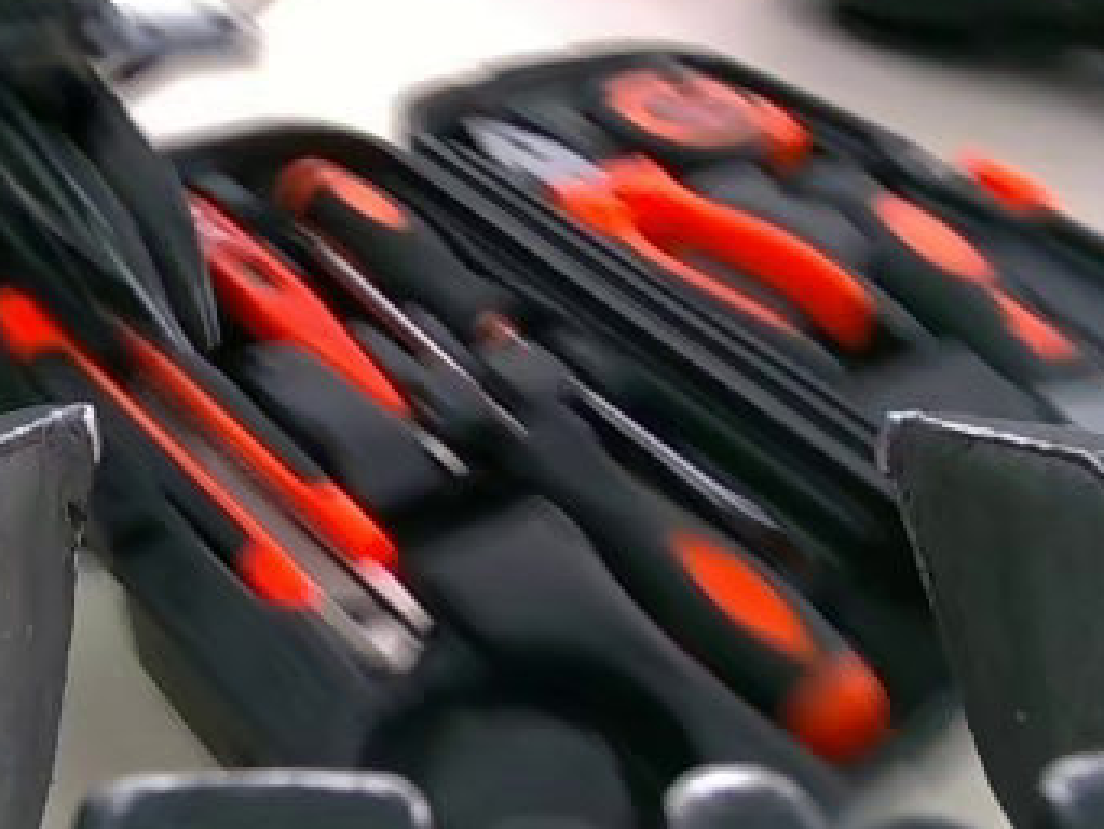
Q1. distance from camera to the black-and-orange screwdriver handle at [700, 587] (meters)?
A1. 0.238 metres

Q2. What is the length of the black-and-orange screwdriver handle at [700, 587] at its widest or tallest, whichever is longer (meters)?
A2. 0.089 metres

